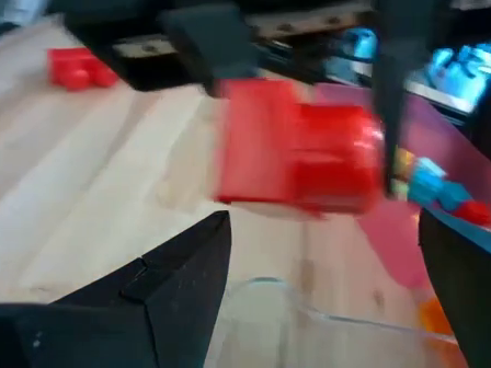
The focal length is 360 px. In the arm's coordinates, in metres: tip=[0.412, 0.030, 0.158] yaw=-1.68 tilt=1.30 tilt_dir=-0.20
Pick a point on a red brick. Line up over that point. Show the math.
Red brick: pixel (299, 154)
Spot straight below the gripper: (335, 230)
Offset right in the picture: about -0.020 m
Offset up in the picture: about -0.004 m
Picture right, in the arm's axes = (cos(yaw), sin(yaw)) = (cos(-1.68), sin(-1.68)) = (-0.109, -0.994)
Picture up, in the arm's axes = (-sin(yaw), cos(yaw)) = (0.994, -0.109)
Move = offset right * picture right + offset up * picture up = -0.020 * (-0.109, -0.994) + (-0.004) * (0.994, -0.109) = (-0.002, 0.020) m
Target = tip + move = (0.412, 0.030) + (-0.002, 0.020) = (0.410, 0.050) m
Distance to move = sqrt((-0.002)^2 + 0.020^2) = 0.02010 m
Lined up already (within 0.02 m)? 0.02010 >= 0.02, so no
